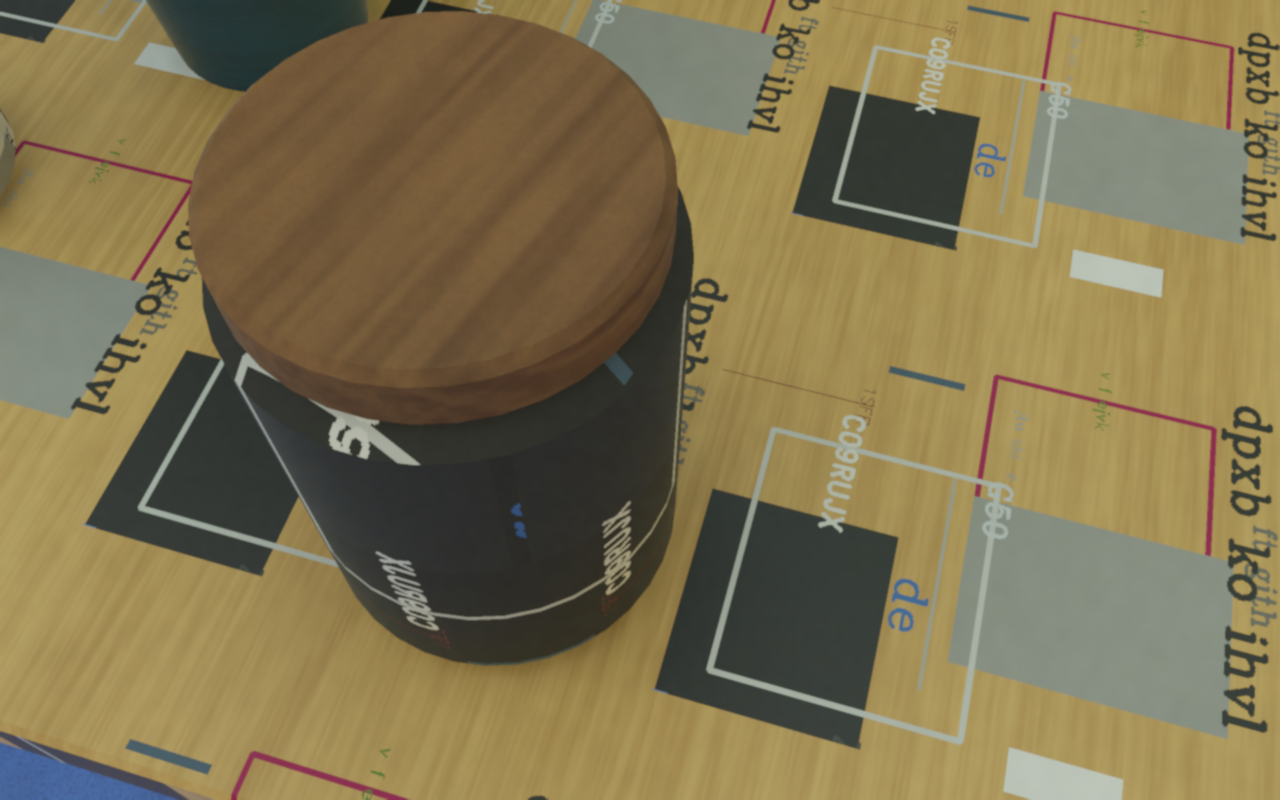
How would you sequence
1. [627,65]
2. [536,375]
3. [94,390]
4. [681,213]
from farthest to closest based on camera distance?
[627,65] > [94,390] > [681,213] > [536,375]

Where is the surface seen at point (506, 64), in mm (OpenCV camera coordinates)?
(-23, -58, 203)

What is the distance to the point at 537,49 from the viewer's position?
0.20 m

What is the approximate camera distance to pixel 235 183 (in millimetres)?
189

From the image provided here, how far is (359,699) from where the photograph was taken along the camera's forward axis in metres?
0.28

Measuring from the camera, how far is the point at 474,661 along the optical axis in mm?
272

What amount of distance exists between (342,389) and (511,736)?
0.414 ft

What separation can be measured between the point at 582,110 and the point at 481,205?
2.6cm

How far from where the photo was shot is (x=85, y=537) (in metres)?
0.30

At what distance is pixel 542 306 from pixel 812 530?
143 mm

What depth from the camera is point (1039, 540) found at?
0.30 metres

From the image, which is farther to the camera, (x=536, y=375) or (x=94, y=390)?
(x=94, y=390)

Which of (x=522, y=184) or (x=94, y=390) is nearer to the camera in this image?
(x=522, y=184)

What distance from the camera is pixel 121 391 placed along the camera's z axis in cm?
31.8

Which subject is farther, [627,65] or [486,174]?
[627,65]

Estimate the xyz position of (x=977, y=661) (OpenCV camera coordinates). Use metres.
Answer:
(0.081, 0.063, 0.281)

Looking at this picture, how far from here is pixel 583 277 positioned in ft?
0.59

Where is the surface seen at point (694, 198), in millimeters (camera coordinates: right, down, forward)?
(17, -61, 354)

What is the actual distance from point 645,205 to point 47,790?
0.86 meters

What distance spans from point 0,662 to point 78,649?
0.060 ft

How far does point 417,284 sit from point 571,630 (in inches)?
4.45

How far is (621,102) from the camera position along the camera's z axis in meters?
0.20

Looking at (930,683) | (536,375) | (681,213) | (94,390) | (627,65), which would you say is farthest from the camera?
(627,65)
